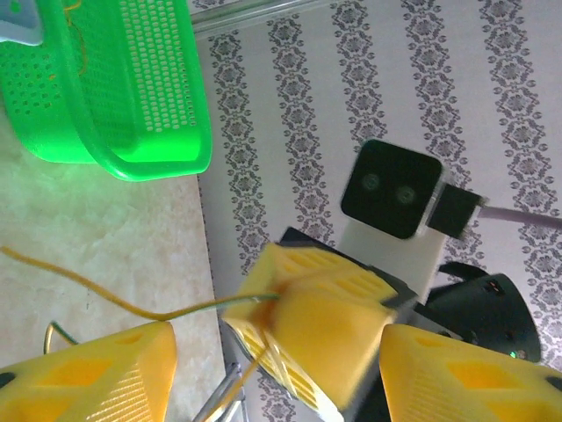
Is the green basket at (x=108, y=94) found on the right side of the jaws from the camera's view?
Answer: no
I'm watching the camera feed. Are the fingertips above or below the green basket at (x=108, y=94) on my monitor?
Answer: below
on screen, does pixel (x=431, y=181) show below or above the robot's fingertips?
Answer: above
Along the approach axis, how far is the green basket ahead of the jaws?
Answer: 37.3 centimeters
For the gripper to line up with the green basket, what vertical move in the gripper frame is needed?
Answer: up: 1.9 centimeters
